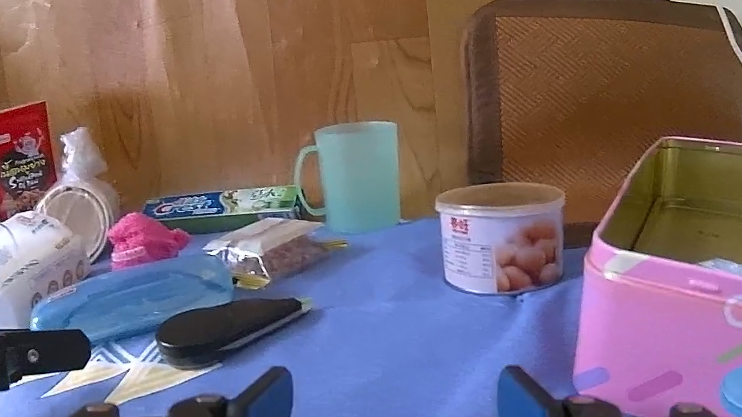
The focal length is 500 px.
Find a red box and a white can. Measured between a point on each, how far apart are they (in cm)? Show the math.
Red box: at (20, 163), depth: about 45.4 cm
White can: at (504, 232), depth: about 28.5 cm
Difference in the image plane: about 51.0 cm
Depth difference = 45.4 - 28.5 = 16.9 cm
Total distance = sqrt(difference in the image plane^2 + depth difference^2) = sqrt(51.0^2 + 16.9^2) = 53.7 cm
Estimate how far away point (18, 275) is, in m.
0.292
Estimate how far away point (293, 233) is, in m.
0.367
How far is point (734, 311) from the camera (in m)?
0.139
